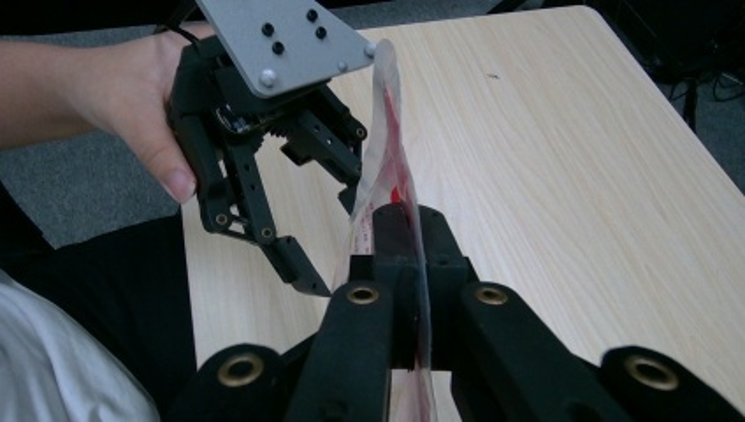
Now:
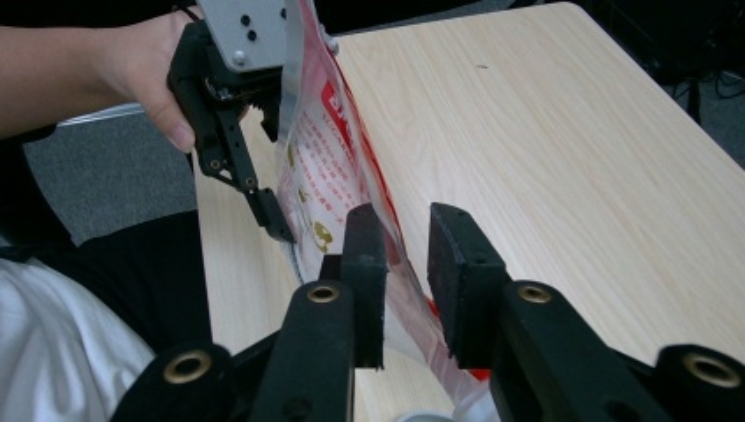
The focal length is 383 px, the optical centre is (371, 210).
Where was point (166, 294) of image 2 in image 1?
[147, 313]
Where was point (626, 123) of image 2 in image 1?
[638, 149]
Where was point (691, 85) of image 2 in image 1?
[689, 85]
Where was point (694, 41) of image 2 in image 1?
[699, 41]
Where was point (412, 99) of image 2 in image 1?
[417, 110]
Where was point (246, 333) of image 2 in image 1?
hidden
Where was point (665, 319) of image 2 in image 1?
hidden
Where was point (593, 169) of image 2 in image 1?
[602, 199]
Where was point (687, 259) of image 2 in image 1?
[691, 301]
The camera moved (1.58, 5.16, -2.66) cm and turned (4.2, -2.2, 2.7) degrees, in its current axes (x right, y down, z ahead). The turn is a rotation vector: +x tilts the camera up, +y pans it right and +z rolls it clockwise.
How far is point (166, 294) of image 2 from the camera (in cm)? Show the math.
Match in image 1: (147, 313)
Lens distortion: small
Corrected for the turn = (147, 313) rotated by (-4.2, 2.2, -2.7) degrees = (167, 351)
Shift in y = 351 - 294 = 57 px
Pixels from centre = 351 - 210 = 141 px
Depth = (focal length * move down - pixels from centre * move ahead) / shift = (383 * 5.16 - 141 * (-2.66)) / 57 = (1976.28 - (-375.06)) / 57 = 2351.34 / 57 = 41.3 cm
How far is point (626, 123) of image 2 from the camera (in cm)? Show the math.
Match in image 1: (638, 149)
Lens distortion: small
Corrected for the turn = (638, 149) rotated by (-4.2, 2.2, -2.7) degrees = (655, 163)
Shift in y = 163 - 123 = 40 px
Pixels from centre = 163 - 210 = -47 px
Depth = (focal length * move down - pixels from centre * move ahead) / shift = (383 * 5.16 - (-47) * (-2.66)) / 40 = (1976.28 - 125.02) / 40 = 1851.26 / 40 = 46.3 cm
